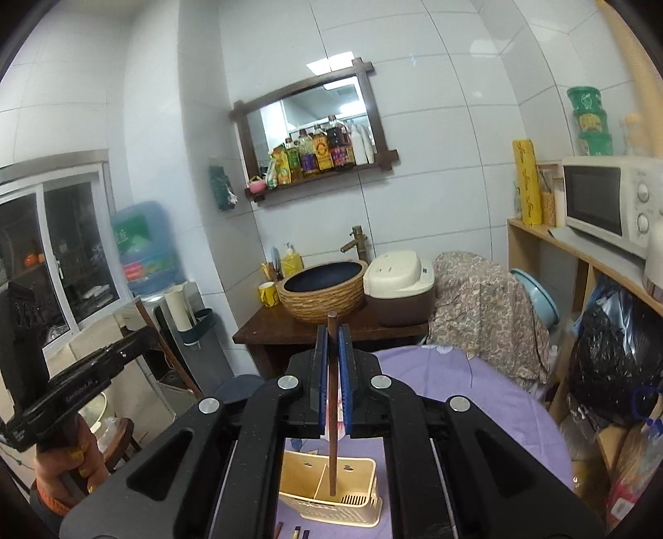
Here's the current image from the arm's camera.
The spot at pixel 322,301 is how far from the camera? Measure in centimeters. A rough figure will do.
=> 89 centimeters
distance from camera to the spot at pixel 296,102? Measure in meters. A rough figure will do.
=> 1.07 meters
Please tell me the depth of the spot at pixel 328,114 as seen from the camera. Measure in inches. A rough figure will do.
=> 42 inches
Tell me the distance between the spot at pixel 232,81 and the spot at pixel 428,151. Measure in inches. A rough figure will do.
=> 45 inches
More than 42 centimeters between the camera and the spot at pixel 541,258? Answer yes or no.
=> Yes
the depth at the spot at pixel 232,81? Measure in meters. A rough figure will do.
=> 1.09 meters
